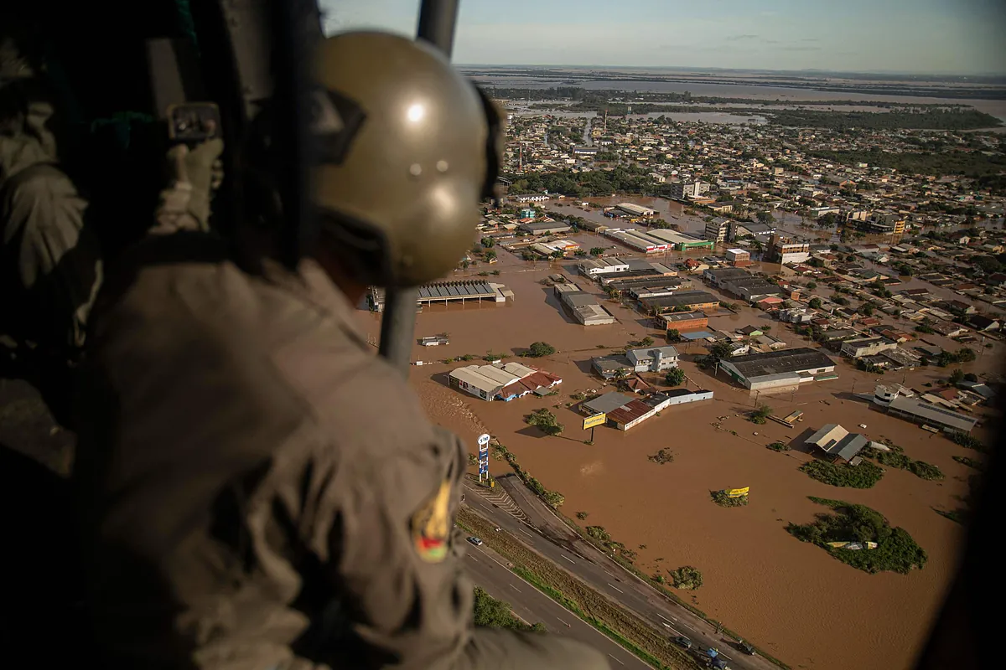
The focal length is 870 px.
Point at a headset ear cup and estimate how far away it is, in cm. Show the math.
Pixel: (493, 144)
Edges: (484, 91), (493, 199)
Size in pixels = sqrt((493 - 484)^2 + (199 - 91)^2) = 108 px
True size ≈ 12.0 cm
Distance from the camera = focal length * true size / size in pixels = 870 * 12.0 / 108 = 96.7 cm
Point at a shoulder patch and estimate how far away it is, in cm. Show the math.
Pixel: (432, 525)
Edges: (427, 562), (442, 481)
Size in pixels = sqrt((442 - 427)^2 + (562 - 481)^2) = 82 px
True size ≈ 8.3 cm
Distance from the camera = focal length * true size / size in pixels = 870 * 8.3 / 82 = 88.1 cm
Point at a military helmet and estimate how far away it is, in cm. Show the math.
Pixel: (399, 157)
Edges: (379, 32), (417, 283)
Size in pixels = sqrt((417 - 379)^2 + (283 - 32)^2) = 254 px
True size ≈ 27.0 cm
Distance from the camera = focal length * true size / size in pixels = 870 * 27.0 / 254 = 92.5 cm
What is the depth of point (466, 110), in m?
0.941
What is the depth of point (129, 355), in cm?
88.8
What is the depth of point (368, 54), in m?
0.923
